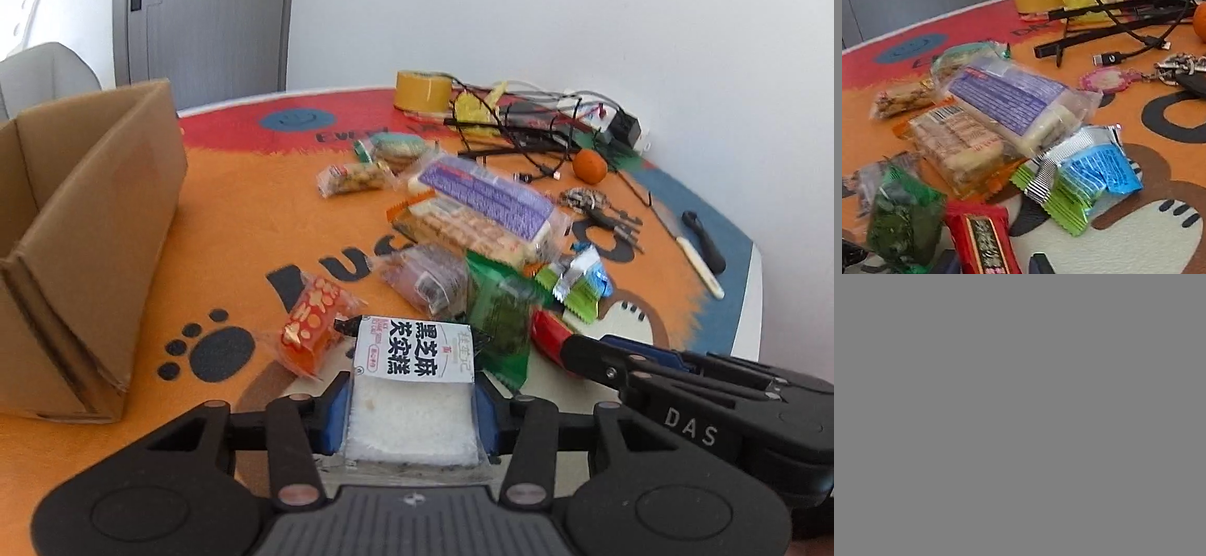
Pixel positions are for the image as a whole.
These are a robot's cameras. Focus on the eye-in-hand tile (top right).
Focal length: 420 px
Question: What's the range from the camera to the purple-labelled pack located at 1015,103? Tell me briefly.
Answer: Somewhere near 244 mm.

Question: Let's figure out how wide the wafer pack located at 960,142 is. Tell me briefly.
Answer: It's about 39 mm across.

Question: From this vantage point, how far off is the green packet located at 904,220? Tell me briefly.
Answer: 164 mm or so.

